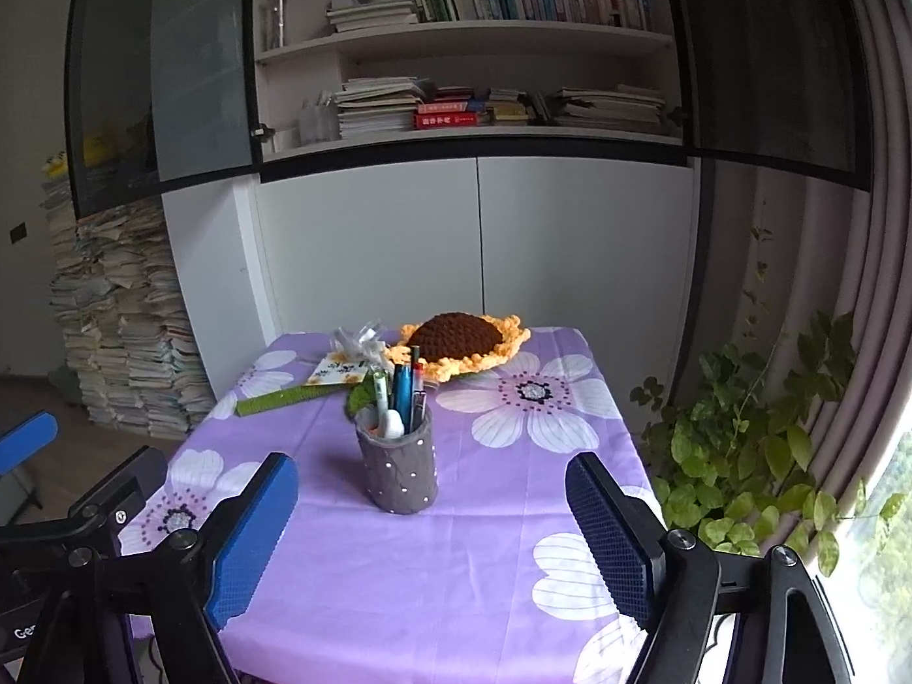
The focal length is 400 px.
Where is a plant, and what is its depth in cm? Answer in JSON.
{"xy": [728, 460], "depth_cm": 53.9}
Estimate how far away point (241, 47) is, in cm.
68.5
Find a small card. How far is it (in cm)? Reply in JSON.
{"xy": [337, 369], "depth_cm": 58.6}
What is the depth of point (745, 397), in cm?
51.8
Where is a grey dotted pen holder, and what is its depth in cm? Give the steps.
Location: (398, 466)
Endpoints: (363, 462), (433, 456)
Size in the image = sqrt((433 - 363)**2 + (462 - 456)**2) = 70 px
Actual size ~ 6.5 cm
Distance = focal length * actual size / size in the image = 400 * 6.5 / 70 = 37.1 cm
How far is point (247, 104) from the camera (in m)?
0.754
